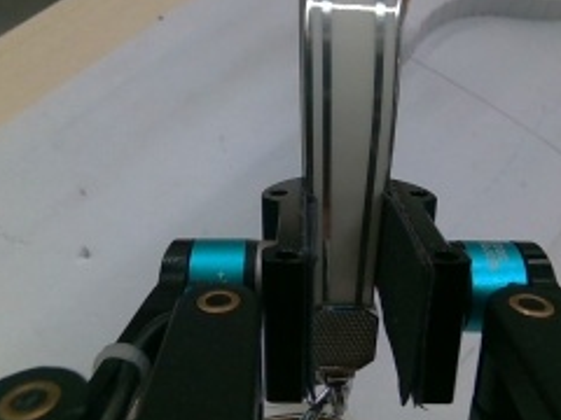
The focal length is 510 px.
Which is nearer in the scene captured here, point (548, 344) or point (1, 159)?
point (548, 344)

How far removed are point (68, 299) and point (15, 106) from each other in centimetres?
13.6

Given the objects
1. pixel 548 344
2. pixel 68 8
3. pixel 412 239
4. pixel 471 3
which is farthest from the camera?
pixel 68 8

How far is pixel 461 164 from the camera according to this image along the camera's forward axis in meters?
0.24

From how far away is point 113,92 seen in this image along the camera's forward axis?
0.895 ft

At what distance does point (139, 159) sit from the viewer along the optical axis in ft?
0.82

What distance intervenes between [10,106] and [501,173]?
26.8 cm

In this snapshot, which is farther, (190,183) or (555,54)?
(555,54)

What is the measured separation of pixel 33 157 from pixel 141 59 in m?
0.08

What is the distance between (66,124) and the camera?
0.26m

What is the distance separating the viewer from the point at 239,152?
0.821ft

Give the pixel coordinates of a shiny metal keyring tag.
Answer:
(351, 129)

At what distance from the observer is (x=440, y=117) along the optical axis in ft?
0.84

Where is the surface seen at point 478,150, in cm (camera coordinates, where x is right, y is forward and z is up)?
(9.7, 24.5, 2.9)

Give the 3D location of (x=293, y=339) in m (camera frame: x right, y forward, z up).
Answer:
(0.002, 0.084, -0.021)

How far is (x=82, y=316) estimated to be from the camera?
0.709 ft

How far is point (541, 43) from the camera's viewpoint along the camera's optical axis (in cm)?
27.6

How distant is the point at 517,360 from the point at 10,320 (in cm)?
21.3
